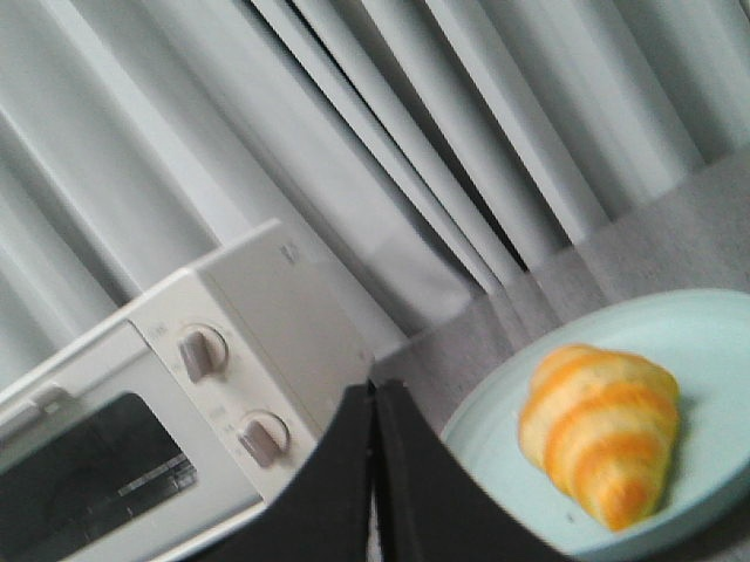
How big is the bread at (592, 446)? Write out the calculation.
Real size ~ 7.3 cm
Opposite edges: (579, 503), (616, 352)
Size in the image = sqrt((616 - 579)**2 + (503 - 352)**2) = 155 px
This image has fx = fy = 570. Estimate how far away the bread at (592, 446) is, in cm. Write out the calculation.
Distance from the camera = focal length * real size / size in the image = 570 * 7.3 / 155 = 26.8 cm
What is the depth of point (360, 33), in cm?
67.2
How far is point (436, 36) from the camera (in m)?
0.669
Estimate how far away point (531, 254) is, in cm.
67.6
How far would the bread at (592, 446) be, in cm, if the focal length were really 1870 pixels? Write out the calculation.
Distance from the camera = focal length * real size / size in the image = 1870 * 7.3 / 155 = 88.1 cm
